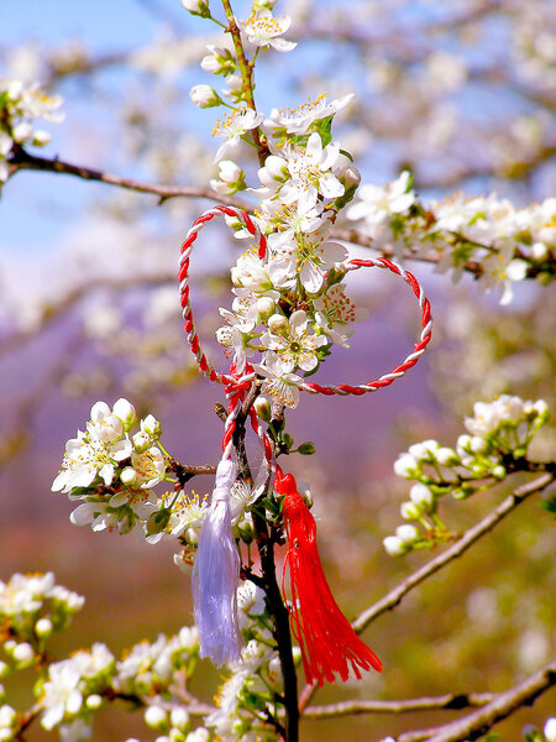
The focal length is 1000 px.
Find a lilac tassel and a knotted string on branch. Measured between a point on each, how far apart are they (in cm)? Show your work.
Lilac tassel: pixel (218, 575), depth ≈ 32.2 cm
Knotted string on branch: pixel (298, 521), depth ≈ 33.2 cm
Gap in the image plane ≈ 3.1 cm
Depth gap = 33.2 − 32.2 = 1.0 cm
Straight-line distance = √(gap in the image plane² + depth gap²) = √(3.1² + 1.0²) = 3.3 cm
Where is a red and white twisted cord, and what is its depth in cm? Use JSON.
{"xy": [303, 386], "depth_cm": 33.2}
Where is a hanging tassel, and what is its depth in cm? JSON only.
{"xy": [316, 600], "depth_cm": 33.6}
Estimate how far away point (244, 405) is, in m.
0.34
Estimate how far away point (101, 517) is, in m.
0.33
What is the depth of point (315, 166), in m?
0.33
